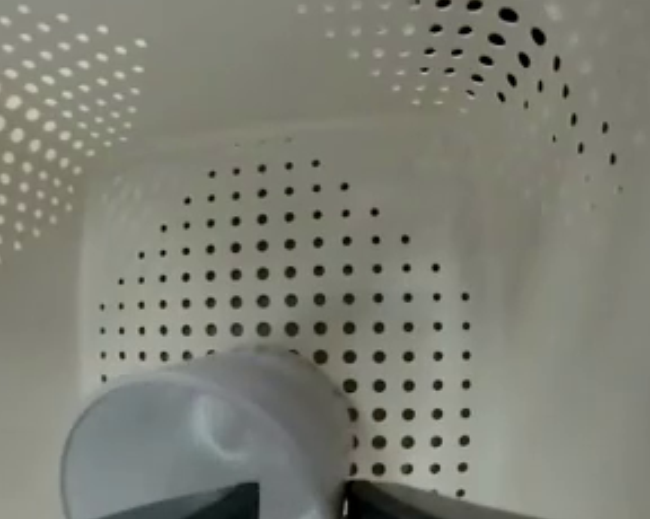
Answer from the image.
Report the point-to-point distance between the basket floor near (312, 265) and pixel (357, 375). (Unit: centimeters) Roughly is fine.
6
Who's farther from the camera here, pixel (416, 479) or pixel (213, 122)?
pixel (213, 122)
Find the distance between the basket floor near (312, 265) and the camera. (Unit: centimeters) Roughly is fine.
19
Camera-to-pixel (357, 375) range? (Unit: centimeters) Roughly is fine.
17
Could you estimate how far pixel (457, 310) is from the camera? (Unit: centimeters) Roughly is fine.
18
